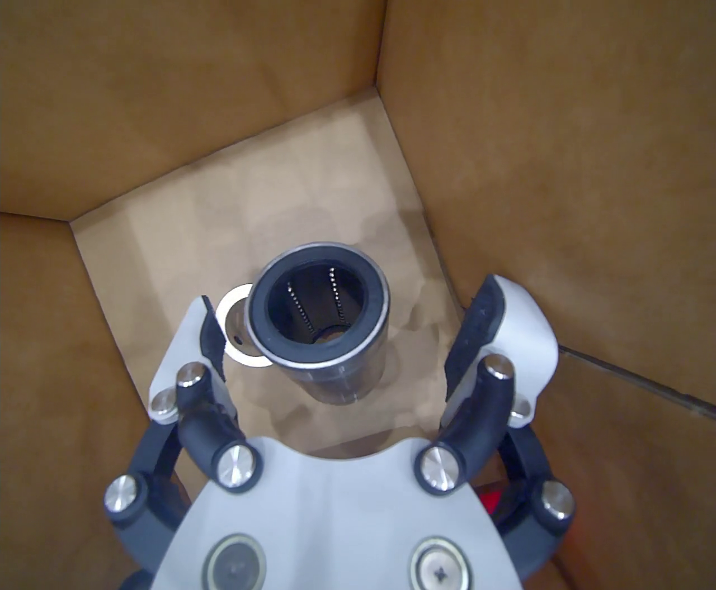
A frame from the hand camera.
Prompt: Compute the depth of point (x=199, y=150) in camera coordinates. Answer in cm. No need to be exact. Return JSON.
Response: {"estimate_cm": 16}

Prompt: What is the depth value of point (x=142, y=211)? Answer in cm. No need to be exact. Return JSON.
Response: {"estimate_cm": 17}

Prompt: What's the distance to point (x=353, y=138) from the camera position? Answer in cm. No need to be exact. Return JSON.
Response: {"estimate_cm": 16}

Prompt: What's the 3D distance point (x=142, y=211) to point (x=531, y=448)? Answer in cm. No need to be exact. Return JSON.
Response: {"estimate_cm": 22}

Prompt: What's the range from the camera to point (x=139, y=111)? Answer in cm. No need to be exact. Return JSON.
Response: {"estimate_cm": 12}

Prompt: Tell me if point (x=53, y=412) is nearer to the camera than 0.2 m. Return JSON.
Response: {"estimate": true}

